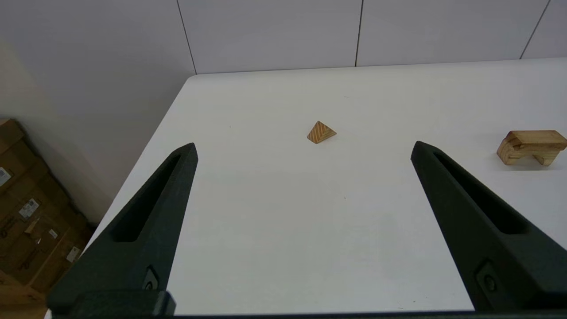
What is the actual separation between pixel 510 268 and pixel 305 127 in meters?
0.447

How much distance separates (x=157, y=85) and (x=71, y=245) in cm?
80.3

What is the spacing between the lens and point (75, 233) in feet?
3.675

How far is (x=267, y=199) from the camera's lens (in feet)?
1.255

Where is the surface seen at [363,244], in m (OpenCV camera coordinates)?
(0.085, 0.092, 0.324)

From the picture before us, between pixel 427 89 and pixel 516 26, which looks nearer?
pixel 427 89

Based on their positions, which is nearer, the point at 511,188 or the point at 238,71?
the point at 511,188

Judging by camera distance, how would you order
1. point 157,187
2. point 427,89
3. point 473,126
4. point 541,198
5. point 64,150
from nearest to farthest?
point 157,187 < point 541,198 < point 473,126 < point 427,89 < point 64,150

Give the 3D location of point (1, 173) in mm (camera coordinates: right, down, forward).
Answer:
(-837, 30, 829)

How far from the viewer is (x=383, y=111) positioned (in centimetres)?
53.6

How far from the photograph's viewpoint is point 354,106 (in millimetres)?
555

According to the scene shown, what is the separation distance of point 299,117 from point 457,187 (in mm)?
453

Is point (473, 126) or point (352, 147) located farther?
point (473, 126)

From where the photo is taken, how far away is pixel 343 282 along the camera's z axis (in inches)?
11.48

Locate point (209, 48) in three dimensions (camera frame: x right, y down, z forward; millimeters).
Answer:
(-185, -271, 672)

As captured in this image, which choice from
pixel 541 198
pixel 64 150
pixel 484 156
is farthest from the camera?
pixel 64 150

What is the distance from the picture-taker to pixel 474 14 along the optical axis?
0.628 meters

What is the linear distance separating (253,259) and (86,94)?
2.371 feet

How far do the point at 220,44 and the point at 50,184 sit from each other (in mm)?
838

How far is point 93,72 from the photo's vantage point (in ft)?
2.333

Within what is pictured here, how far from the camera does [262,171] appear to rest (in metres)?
0.425

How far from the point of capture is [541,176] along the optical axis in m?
0.393

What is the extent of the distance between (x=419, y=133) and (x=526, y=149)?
142 mm
